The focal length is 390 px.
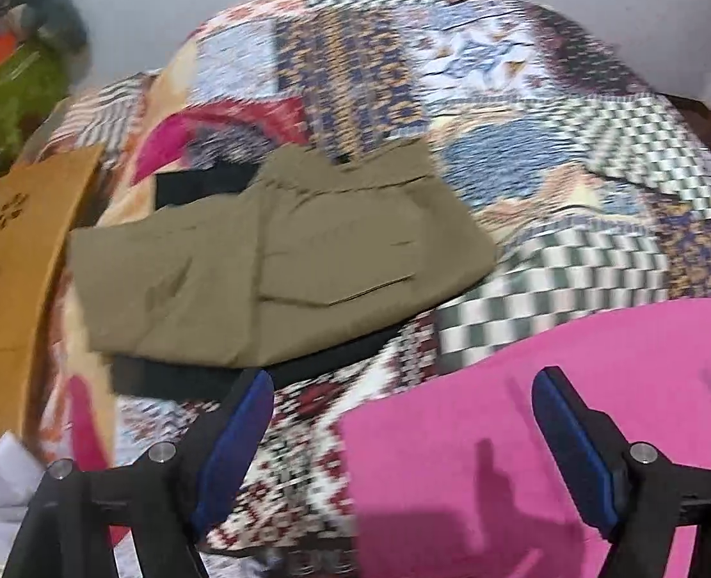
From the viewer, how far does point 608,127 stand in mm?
377

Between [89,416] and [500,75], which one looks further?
[500,75]

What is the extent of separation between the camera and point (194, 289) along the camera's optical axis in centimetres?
29.5

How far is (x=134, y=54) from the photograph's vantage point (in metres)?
1.068

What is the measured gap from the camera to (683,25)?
103.5cm

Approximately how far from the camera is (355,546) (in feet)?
0.553

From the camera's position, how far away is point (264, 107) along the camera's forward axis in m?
0.442

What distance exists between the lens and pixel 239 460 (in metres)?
0.086

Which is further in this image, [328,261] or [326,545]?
[328,261]

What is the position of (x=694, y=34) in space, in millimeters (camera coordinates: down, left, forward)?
(-1249, -1617, 1061)

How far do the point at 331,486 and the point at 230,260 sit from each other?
19.1 centimetres

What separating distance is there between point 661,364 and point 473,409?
12.7cm

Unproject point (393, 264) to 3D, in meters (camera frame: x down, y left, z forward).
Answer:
(-0.018, -0.027, 0.282)

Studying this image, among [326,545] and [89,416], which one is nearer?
[326,545]

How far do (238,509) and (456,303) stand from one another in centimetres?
20.9

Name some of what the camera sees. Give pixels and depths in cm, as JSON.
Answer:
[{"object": "pink pants", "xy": [512, 454], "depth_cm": 16.4}, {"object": "patchwork bedspread", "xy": [528, 164], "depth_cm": 30.7}]

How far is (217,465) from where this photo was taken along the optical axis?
0.076 m

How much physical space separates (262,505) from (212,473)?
193mm
